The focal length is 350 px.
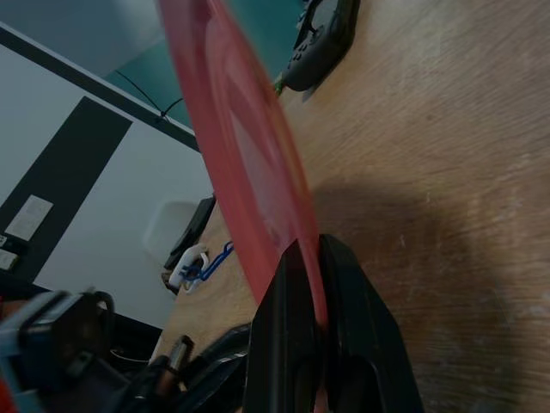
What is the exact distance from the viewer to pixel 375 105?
0.734 ft

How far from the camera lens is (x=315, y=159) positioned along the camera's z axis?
27.6 centimetres

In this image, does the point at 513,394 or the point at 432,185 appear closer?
the point at 513,394

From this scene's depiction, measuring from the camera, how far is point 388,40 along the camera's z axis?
0.849 feet

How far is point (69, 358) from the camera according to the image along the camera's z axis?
176 mm

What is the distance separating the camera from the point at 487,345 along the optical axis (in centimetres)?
9.0

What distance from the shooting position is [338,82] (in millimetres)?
322

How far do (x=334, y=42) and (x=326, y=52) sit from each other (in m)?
0.012

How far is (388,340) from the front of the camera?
66 mm

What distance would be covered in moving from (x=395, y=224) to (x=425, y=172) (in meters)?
0.026

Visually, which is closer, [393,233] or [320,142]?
[393,233]

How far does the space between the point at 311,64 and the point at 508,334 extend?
1.091 feet

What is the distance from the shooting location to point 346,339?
0.213 ft

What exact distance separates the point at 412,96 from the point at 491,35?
0.045 metres

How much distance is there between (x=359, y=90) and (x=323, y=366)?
0.232m

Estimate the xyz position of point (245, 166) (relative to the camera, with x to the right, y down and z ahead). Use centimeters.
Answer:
(-1.3, -1.6, 15.5)

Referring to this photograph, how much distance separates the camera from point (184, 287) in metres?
0.538

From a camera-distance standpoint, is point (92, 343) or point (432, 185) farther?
point (92, 343)

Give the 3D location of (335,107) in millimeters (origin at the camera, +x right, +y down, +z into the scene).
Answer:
(50, -79, 291)

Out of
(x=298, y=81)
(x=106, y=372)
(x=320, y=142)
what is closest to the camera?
(x=106, y=372)

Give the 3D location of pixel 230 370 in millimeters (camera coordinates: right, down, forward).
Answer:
(-22, 82, 169)

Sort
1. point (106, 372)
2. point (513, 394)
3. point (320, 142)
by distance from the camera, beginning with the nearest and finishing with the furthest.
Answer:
1. point (513, 394)
2. point (106, 372)
3. point (320, 142)
